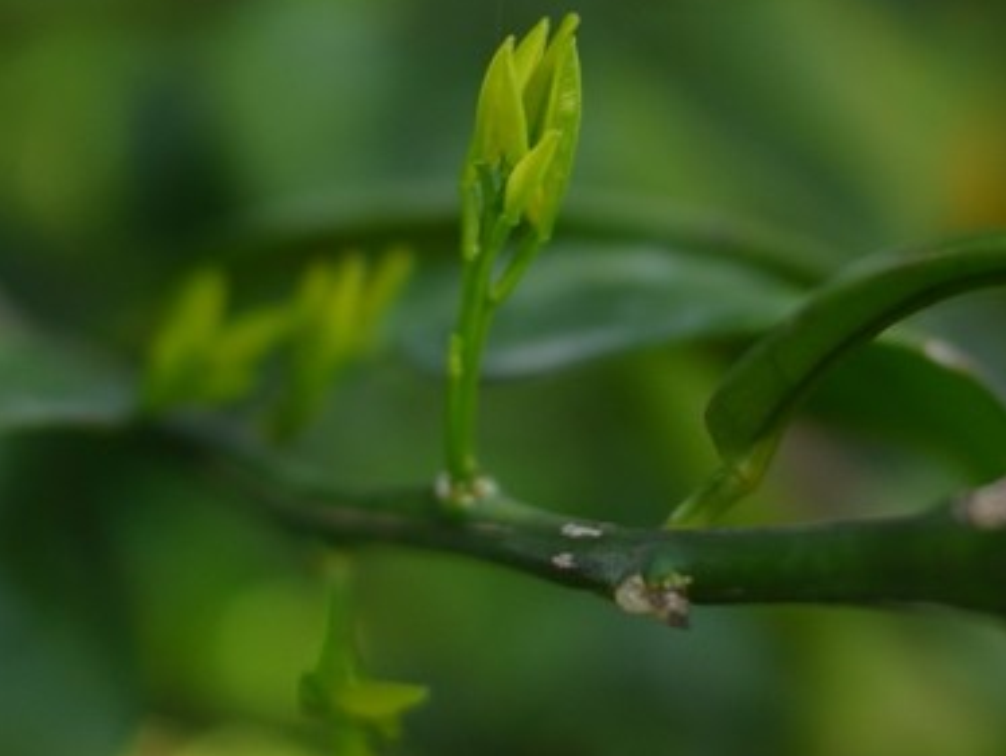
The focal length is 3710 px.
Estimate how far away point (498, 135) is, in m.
0.225
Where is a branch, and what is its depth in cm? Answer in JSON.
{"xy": [681, 555], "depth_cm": 22.1}
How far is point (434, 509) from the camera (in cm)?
24.3
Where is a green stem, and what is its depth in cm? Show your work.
Pixel: (469, 361)
Endpoints: (455, 501), (488, 208)
Span in pixels = √((488 − 455)² + (501 − 208)²) = 295 px
Physical span ≈ 1.8 cm
Distance from the camera = focal length × physical span / span in pixels = 3710 × 1.8 / 295 = 22.6 cm
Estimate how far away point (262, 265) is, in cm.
33.3
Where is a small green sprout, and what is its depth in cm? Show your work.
Pixel: (507, 211)
Endpoints: (447, 501), (550, 22)
Span in pixels = √((550 − 447)² + (501 − 22)²) = 490 px
Physical span ≈ 3.0 cm
Distance from the camera = focal length × physical span / span in pixels = 3710 × 3.0 / 490 = 22.7 cm
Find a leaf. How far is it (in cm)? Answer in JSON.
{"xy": [724, 308], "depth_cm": 26.9}
